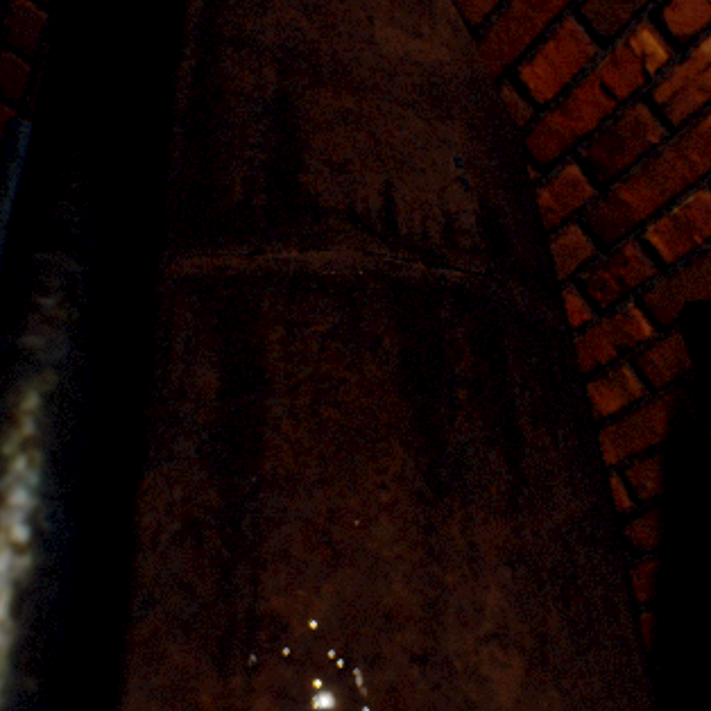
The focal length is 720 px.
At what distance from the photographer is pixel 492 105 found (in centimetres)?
132

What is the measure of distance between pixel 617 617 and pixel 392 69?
887 millimetres

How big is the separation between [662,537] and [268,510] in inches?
38.6

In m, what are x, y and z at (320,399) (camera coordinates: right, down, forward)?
(-0.04, 0.05, 0.84)

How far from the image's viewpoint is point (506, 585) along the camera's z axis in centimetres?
78

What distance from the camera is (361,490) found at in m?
0.78

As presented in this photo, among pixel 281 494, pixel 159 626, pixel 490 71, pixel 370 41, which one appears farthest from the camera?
pixel 490 71

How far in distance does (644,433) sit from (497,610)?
2.56 feet

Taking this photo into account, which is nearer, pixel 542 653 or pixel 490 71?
pixel 542 653

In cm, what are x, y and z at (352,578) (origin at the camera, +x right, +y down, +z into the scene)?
(0, 23, 74)

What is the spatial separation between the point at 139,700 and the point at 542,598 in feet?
1.40

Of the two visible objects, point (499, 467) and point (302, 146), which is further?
point (302, 146)

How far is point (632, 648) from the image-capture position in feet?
2.93

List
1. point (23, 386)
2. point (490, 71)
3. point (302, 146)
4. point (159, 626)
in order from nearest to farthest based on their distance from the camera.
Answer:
point (23, 386) → point (159, 626) → point (302, 146) → point (490, 71)

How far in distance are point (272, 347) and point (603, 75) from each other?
2.63 ft

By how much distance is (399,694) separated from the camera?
2.27 feet

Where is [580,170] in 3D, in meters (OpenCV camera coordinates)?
(0.42, -0.34, 1.33)

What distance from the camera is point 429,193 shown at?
3.49ft

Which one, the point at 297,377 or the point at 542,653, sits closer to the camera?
the point at 542,653

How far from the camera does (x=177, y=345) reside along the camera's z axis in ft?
2.91

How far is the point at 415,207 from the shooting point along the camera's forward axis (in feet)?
3.40

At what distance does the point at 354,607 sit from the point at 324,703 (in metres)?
0.09

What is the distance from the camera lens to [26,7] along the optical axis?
1.68 m
